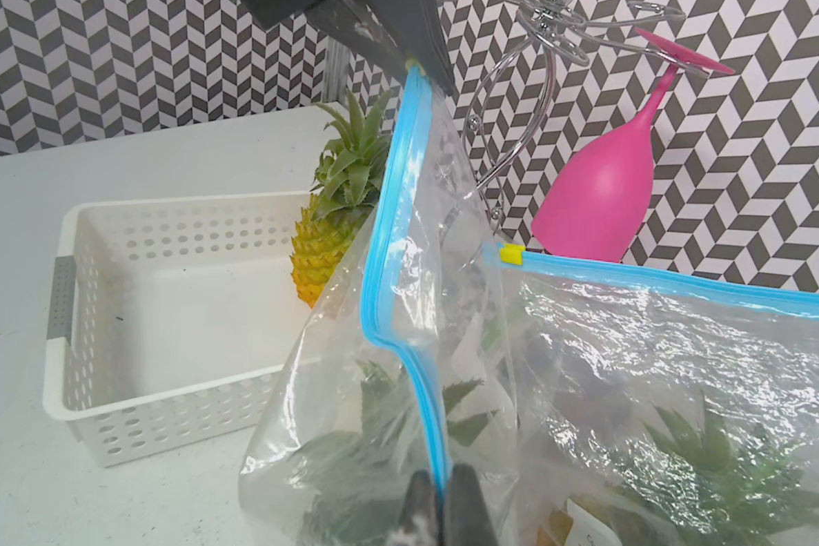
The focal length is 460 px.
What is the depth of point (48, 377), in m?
0.301
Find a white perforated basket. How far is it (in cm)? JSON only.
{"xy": [179, 315], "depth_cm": 45.4}
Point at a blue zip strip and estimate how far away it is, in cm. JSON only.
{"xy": [381, 266], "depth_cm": 14.2}
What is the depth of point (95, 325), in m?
0.385
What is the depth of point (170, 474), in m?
0.351
